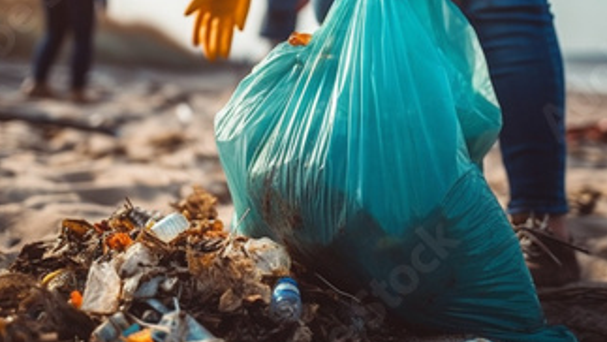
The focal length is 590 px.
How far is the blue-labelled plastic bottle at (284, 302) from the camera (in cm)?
92.6
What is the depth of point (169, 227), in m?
1.031
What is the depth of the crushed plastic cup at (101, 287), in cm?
90.6
